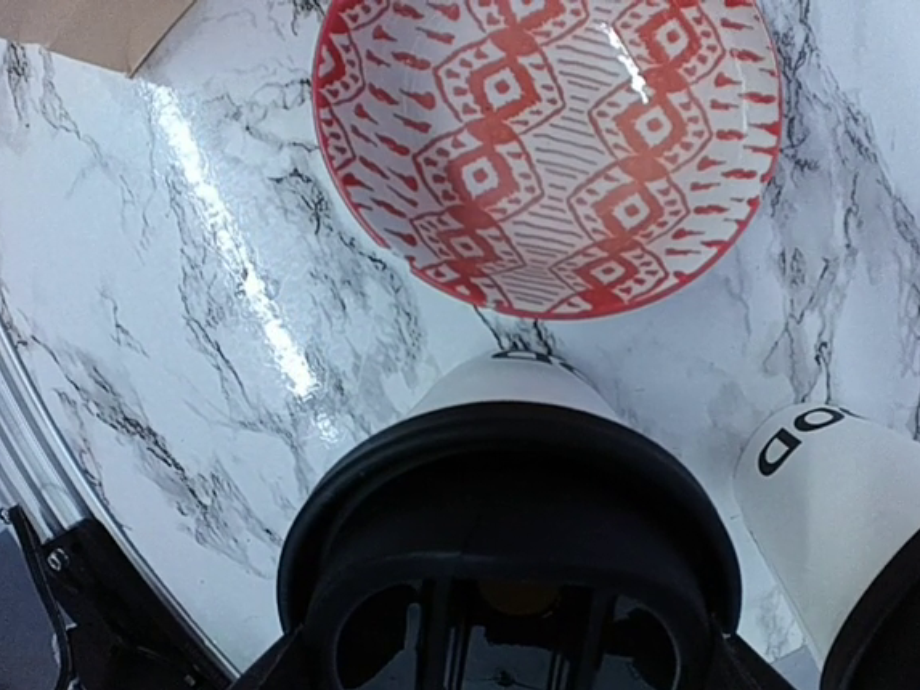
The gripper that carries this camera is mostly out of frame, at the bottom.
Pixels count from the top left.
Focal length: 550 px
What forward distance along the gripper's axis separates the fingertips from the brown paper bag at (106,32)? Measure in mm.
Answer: 103 millimeters more.
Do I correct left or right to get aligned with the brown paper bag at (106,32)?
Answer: That's left.
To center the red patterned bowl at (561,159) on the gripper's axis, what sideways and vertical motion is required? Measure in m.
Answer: Move 0.019 meters to the right and 0.078 meters up.
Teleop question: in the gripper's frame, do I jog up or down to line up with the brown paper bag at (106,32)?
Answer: To aim directly at the brown paper bag at (106,32), the end effector must shift, in its own frame, up.
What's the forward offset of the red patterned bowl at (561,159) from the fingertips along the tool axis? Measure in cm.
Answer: 11.6 centimeters in the pointing direction.
